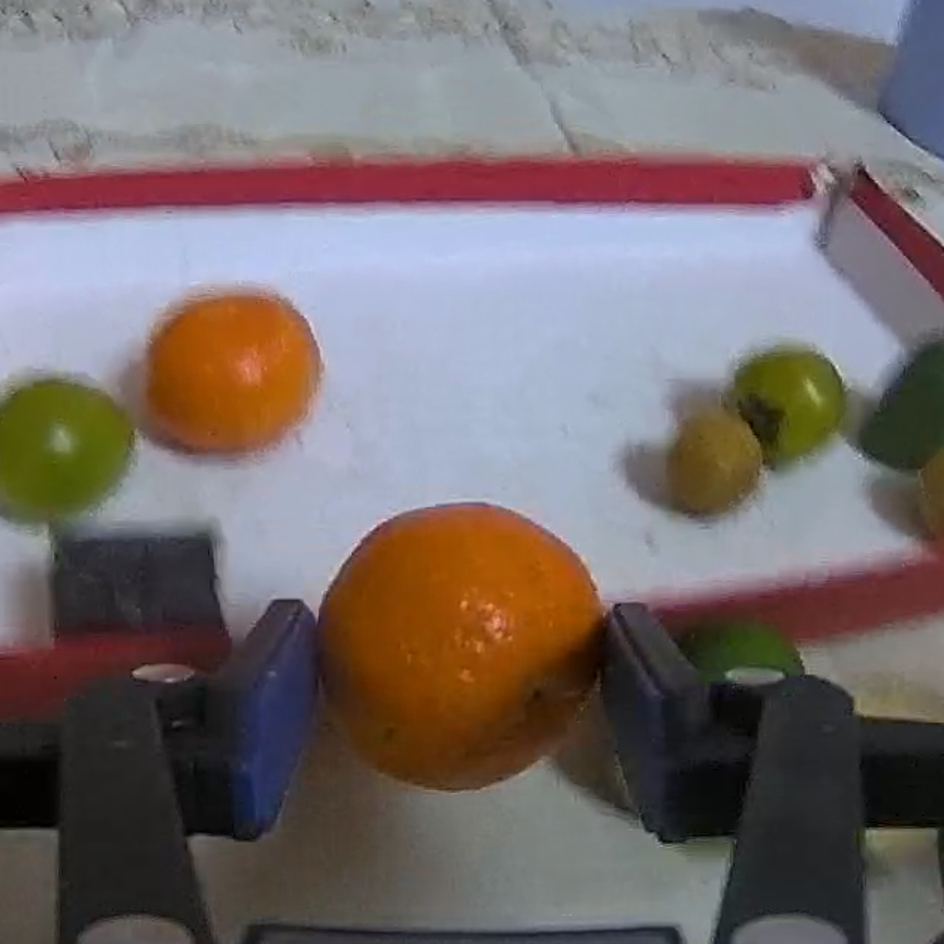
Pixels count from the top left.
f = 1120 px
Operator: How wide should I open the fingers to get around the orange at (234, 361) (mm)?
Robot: Approx. 43 mm
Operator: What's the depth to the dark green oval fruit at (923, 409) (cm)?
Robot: Approx. 29.5 cm
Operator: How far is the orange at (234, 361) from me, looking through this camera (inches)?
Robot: Approx. 10.2 in
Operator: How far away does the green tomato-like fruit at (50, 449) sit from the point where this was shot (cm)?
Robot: Approx. 23.2 cm
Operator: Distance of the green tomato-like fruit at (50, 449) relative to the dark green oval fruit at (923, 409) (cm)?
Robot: Approx. 22.8 cm
